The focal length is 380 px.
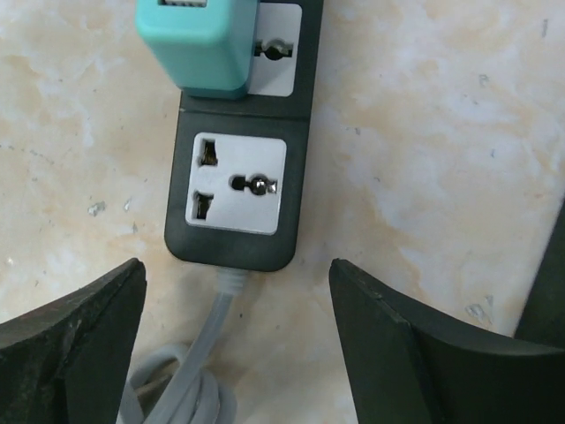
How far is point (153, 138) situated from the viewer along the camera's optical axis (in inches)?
6.71

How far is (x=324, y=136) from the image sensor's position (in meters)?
0.167

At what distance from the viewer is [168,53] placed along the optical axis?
0.102m

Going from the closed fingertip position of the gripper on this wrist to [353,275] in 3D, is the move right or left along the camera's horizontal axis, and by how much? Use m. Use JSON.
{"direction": "right", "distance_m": 0.040}

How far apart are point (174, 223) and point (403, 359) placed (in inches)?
3.45

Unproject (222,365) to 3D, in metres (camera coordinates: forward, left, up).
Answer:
(0.167, 0.027, -0.068)

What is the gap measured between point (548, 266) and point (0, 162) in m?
0.246

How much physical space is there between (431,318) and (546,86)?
12.8 centimetres

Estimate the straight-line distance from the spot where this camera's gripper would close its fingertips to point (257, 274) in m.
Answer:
0.021

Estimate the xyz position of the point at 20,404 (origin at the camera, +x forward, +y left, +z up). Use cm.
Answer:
(6.2, 4.6, -3.4)

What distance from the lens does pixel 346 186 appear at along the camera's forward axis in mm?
167

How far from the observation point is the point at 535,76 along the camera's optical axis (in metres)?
0.164

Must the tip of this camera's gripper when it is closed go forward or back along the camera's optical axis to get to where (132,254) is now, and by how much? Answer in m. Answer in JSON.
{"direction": "forward", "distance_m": 0.022}

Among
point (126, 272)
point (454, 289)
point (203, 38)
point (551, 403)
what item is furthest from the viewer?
point (454, 289)

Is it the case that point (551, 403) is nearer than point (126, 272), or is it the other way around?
point (551, 403)

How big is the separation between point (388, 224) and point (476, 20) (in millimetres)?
93

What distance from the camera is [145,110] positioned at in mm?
171

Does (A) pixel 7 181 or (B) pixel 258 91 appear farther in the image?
(A) pixel 7 181

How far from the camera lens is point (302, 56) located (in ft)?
0.449

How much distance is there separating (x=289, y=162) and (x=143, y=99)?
8.3cm

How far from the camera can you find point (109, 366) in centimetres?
10.6

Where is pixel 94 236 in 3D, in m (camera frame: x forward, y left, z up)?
(0.171, 0.088, -0.011)

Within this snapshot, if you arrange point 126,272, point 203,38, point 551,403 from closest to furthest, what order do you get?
point 551,403, point 203,38, point 126,272

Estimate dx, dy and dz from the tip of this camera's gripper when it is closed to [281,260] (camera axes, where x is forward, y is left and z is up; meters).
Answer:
(-0.014, -0.016, 0.005)

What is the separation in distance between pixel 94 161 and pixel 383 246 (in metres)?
0.136

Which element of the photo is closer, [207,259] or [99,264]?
[207,259]

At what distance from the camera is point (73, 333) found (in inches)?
3.26
